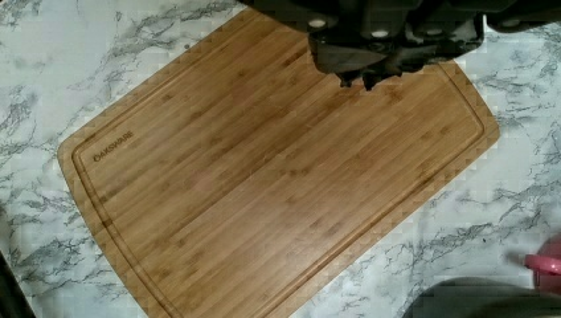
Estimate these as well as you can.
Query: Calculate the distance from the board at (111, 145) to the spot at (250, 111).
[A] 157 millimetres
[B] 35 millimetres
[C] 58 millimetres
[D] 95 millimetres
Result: A
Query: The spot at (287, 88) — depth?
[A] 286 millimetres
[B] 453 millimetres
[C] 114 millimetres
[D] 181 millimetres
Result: B
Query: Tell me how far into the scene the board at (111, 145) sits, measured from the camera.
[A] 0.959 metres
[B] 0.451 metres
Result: B
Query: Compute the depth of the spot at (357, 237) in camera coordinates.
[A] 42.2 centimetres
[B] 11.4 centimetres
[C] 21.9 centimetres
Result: A
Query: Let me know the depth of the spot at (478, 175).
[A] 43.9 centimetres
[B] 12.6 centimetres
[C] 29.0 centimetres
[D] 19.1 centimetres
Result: A
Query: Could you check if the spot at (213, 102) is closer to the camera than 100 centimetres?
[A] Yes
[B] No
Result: A
